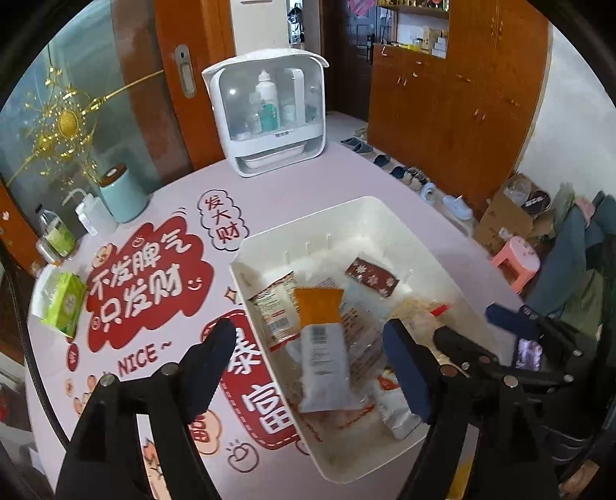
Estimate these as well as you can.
[INFO] farther from viewpoint the spot at pixel [439, 96] vs the spot at pixel [337, 133]: spot at pixel [337, 133]
[INFO] further back: the spot at pixel [216, 367] or the spot at pixel [163, 132]: spot at pixel [163, 132]
[INFO] depth diff the spot at pixel [458, 281] - the spot at pixel [217, 365] (inches): 11
[INFO] line length the spot at pixel [405, 123] to the spot at pixel [217, 365] (inches): 84
[INFO] distance camera to the spot at pixel [405, 123] (inches): 64
[INFO] true distance the spot at pixel [163, 132] to the spot at pixel [337, 133] (inches): 88
